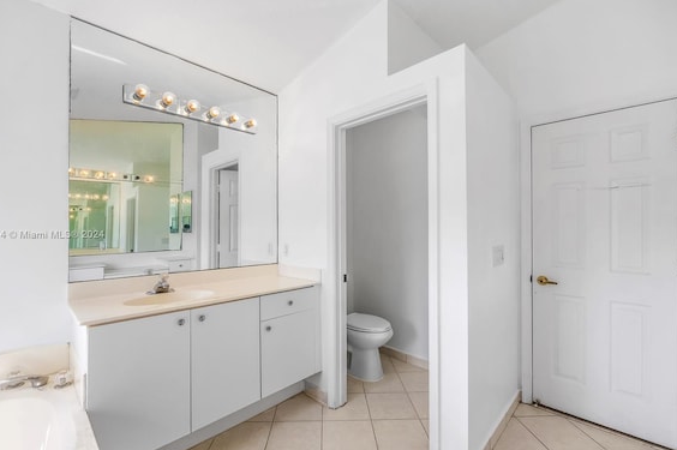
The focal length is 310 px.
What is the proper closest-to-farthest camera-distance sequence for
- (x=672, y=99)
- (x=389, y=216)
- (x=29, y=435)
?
(x=29, y=435) < (x=672, y=99) < (x=389, y=216)

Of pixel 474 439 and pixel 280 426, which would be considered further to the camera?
pixel 280 426

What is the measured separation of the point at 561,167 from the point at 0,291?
325cm

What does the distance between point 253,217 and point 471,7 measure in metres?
2.11

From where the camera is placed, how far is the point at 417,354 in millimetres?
2827

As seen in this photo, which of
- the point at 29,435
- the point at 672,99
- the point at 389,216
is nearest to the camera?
the point at 29,435

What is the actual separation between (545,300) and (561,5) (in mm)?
1947

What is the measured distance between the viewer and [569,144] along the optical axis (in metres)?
2.04

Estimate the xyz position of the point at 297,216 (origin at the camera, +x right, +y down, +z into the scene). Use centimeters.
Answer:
(-32, -6, 238)

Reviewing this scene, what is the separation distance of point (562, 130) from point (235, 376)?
2.55 meters

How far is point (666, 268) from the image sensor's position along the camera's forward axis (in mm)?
1706

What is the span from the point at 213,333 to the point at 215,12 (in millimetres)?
1817

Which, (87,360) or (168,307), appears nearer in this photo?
(87,360)

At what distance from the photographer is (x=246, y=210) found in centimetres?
249

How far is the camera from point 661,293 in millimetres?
1717

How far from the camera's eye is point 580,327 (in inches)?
77.9

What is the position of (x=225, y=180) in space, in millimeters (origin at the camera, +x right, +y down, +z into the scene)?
(-879, -338, 2391)

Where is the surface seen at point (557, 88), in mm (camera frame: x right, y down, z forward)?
(1445, -899, 2094)

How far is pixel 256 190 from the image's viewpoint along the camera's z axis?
8.31 feet

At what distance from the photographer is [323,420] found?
1958 millimetres

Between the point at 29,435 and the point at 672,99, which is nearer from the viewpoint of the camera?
the point at 29,435

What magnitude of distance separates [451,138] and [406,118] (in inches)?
58.3

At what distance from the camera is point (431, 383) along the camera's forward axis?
5.16 ft
